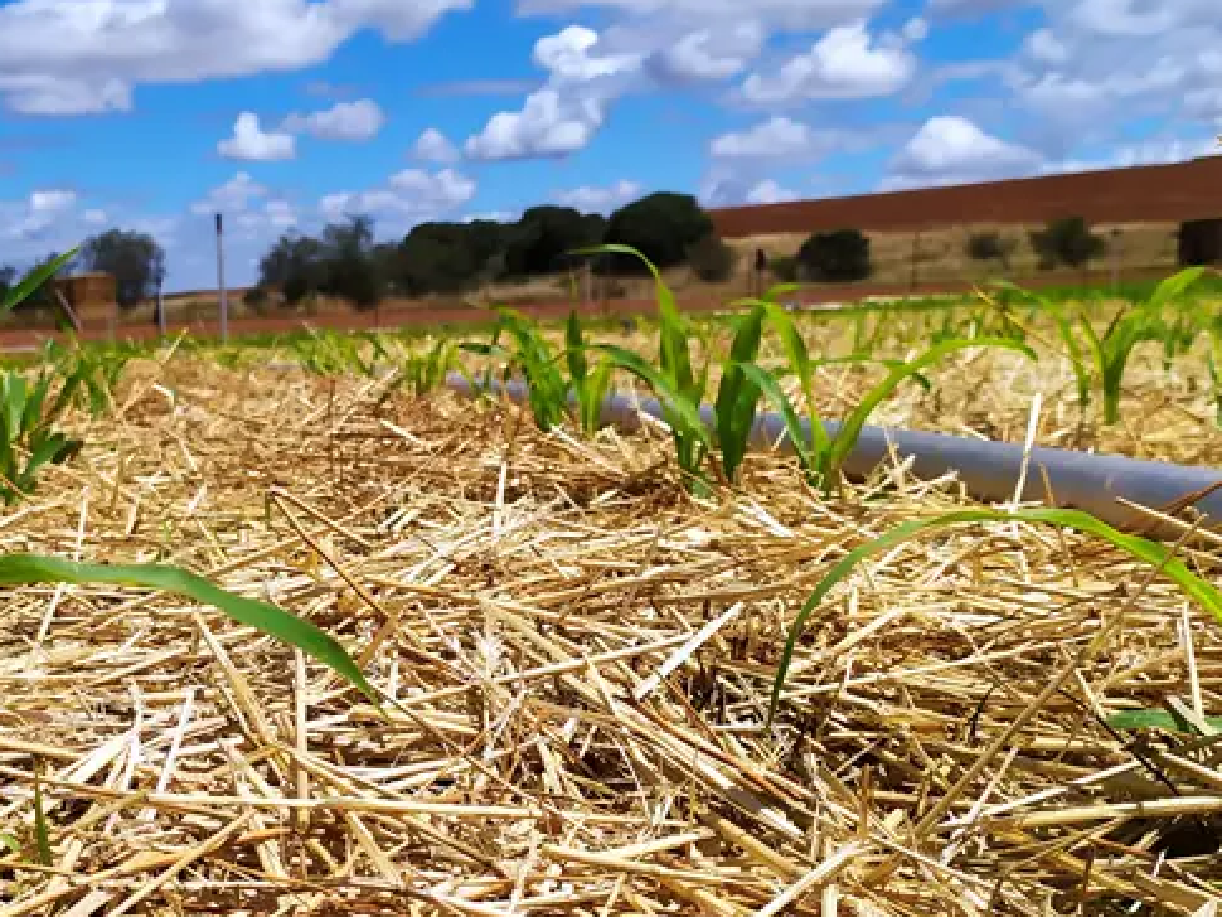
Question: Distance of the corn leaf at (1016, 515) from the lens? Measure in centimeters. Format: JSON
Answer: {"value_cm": 88.3}

